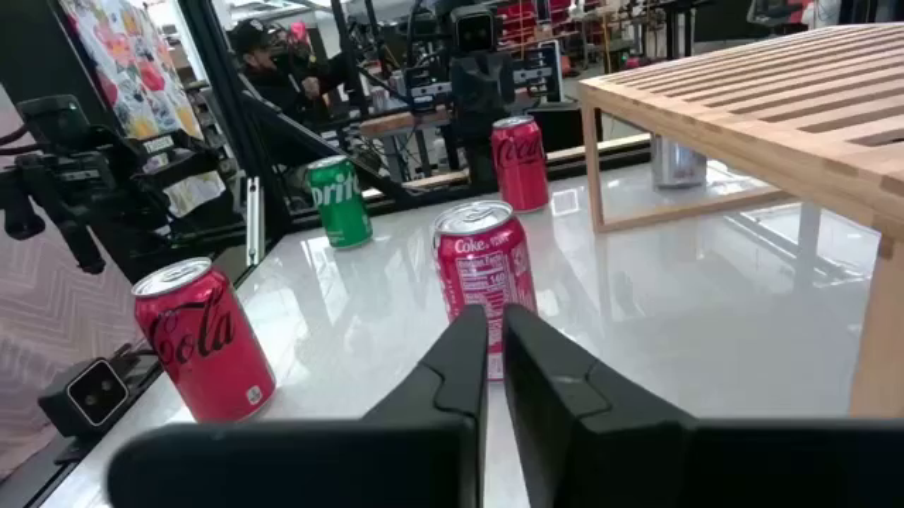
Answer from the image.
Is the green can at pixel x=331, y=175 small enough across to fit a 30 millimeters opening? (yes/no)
No
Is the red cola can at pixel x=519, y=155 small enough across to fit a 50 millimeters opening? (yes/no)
No
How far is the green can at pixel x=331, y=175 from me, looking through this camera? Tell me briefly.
620 millimeters or so.
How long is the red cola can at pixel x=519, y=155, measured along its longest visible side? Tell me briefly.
About 123 millimeters.
